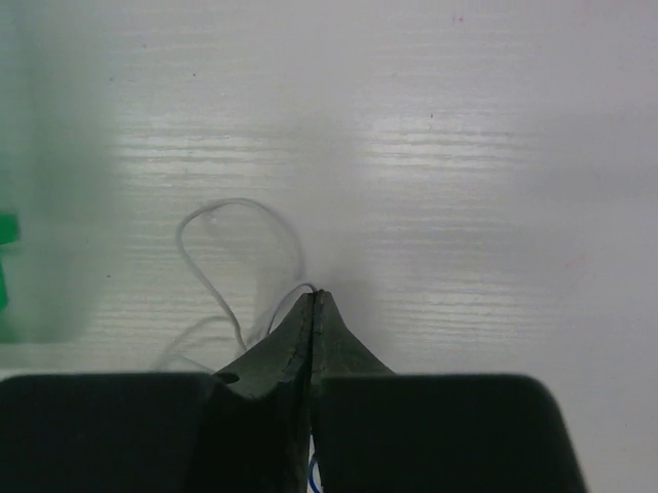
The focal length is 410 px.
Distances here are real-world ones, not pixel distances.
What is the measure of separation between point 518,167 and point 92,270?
0.170 m

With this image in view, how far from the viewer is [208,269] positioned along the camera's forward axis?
159 millimetres

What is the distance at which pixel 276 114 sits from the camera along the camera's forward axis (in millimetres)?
148

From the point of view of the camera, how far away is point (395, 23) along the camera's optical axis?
0.465 feet

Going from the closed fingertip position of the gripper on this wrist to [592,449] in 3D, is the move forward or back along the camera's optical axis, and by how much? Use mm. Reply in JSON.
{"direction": "forward", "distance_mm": 32}

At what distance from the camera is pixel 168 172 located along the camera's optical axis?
15.1cm

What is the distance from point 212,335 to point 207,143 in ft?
0.249

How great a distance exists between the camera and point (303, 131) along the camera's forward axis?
0.149 meters

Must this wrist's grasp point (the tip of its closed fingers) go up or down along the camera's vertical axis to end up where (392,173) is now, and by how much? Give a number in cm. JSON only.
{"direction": "up", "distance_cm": 4.8}

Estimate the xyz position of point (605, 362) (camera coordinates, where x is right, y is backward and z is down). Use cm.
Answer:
(11.7, -17.2, 4.8)

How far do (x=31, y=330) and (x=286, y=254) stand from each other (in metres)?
0.109

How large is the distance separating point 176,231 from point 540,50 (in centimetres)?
15.0

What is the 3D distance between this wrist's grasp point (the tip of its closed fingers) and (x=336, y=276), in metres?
0.016

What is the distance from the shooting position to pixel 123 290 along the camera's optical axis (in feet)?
0.527

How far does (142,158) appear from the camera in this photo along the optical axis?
0.150 meters

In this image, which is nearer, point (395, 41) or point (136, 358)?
point (395, 41)

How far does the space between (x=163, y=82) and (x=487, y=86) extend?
0.384ft

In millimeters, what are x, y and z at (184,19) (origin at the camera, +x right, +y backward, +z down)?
(-51, -140, -80)

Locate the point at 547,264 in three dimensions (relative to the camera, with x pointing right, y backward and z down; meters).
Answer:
(0.087, -0.162, 0.006)

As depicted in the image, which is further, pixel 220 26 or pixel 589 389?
pixel 589 389

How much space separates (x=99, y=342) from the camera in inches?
6.49

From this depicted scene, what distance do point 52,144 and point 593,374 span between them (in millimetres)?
236

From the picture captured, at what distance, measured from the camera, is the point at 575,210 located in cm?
15.7

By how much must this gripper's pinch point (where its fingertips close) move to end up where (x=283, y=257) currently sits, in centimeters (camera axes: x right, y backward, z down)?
(-1.3, -1.0, -1.6)

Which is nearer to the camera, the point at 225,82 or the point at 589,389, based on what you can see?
the point at 225,82
